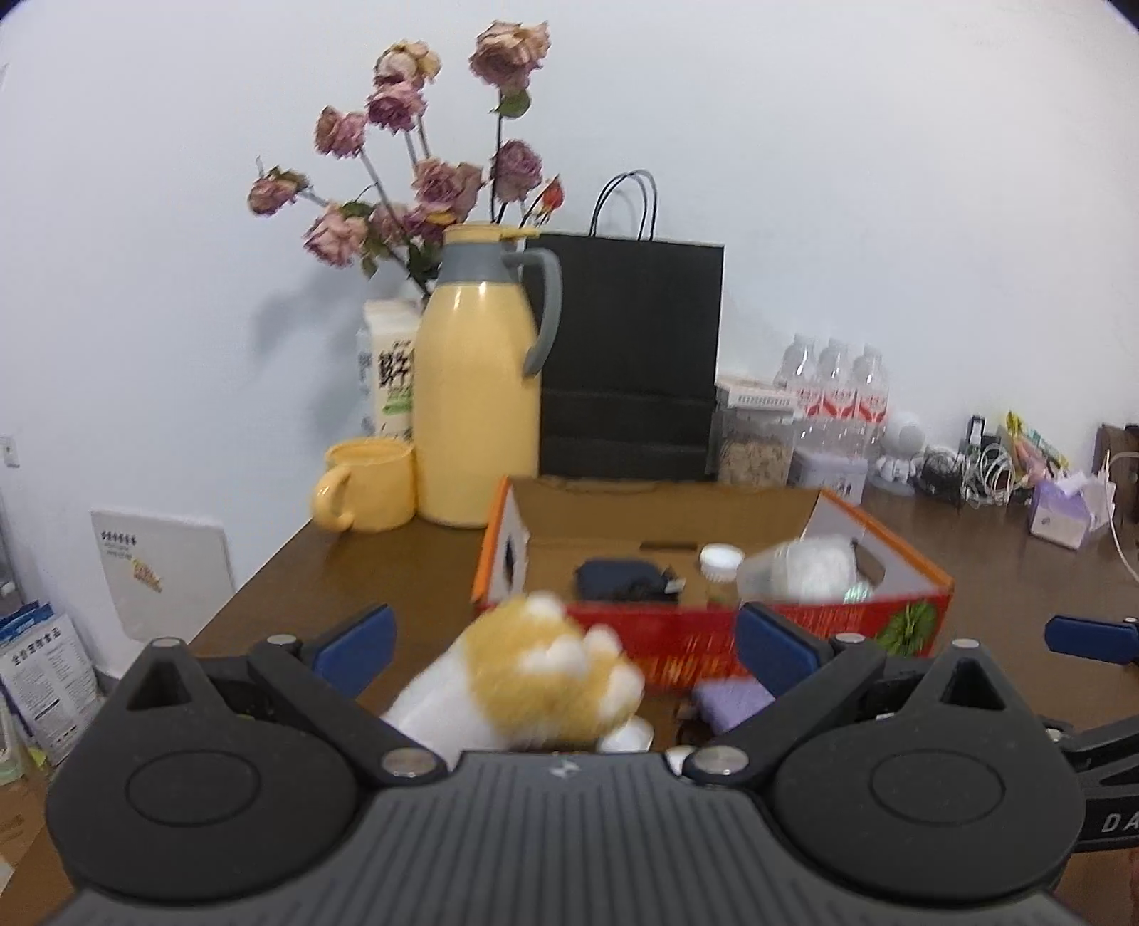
To swap the white lid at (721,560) and the yellow jug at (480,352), which way should someone at the camera slide the yellow jug, right or left? Right.
Of the plush toy or the white lid, which one would someone be wrong to call the one on the left in this photo? The white lid.
Rotating the picture 90 degrees counterclockwise, which would sit farther right, the yellow jug or the white lid? The white lid.
Consider two claims. First: the yellow jug is farther from the lens than the plush toy. Second: the plush toy is farther from the lens than the yellow jug. Which one is wrong, the first claim or the second claim? The second claim.
If you slide a card upward over the picture from the bottom, which of the plush toy or the yellow jug disappears later? The yellow jug.
